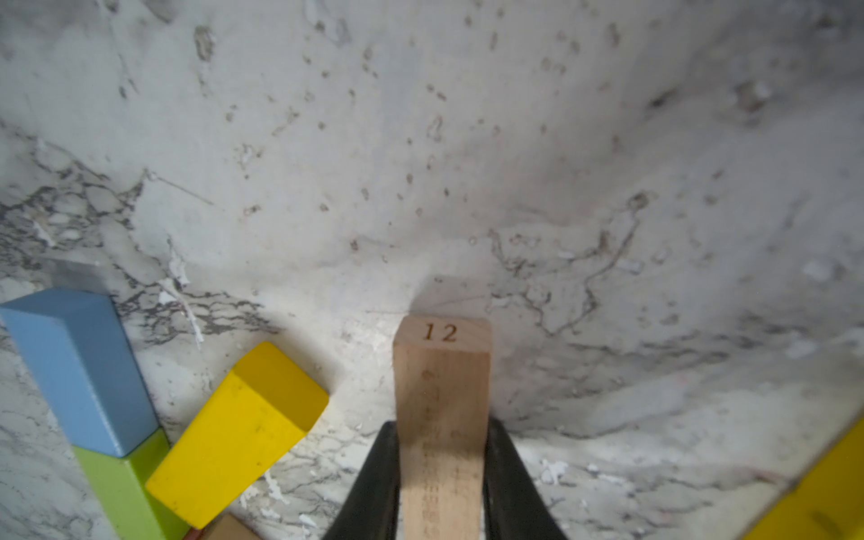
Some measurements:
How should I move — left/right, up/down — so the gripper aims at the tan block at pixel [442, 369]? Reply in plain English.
0.002 m right and 0.032 m up should do it.

